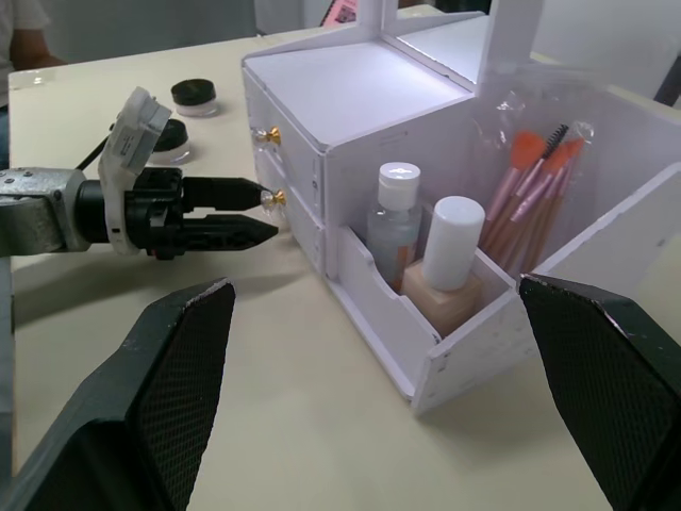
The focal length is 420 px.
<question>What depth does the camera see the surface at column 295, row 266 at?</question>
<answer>I'd say 33.1 cm.</answer>
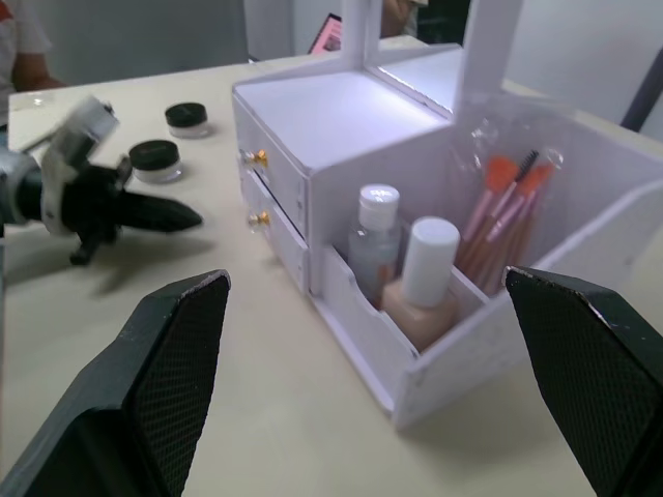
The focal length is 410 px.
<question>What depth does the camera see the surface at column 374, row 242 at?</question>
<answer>I'd say 24.5 cm.</answer>
